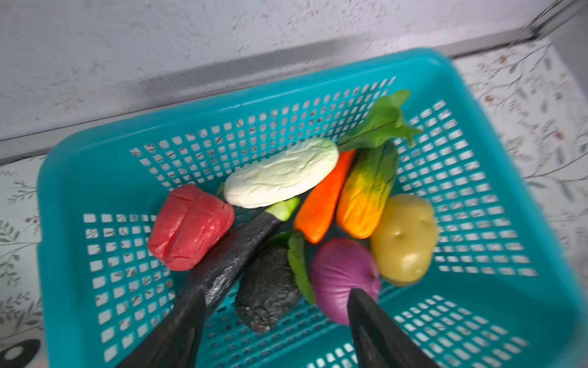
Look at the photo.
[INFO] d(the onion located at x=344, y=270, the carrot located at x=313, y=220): 2 inches.
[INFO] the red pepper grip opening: 2 inches.
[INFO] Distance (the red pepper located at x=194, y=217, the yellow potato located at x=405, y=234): 8 inches.
